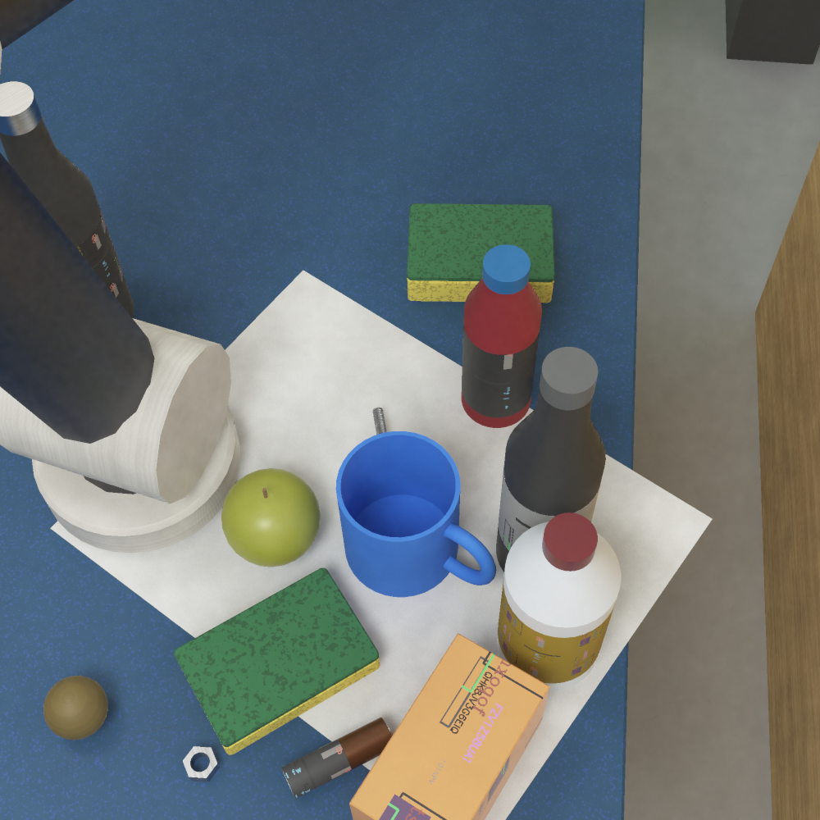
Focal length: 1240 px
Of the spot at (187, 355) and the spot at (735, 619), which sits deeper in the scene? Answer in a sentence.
The spot at (735, 619), it's more distant.
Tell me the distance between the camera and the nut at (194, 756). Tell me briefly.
About 79 centimetres.
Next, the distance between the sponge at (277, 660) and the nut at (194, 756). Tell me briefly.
Close to 8 centimetres.
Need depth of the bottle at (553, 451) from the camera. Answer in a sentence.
It's 71 centimetres away.
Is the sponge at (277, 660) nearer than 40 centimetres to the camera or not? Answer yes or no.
No.
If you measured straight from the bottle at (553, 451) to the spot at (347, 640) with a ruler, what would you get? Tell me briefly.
Just about 20 centimetres.
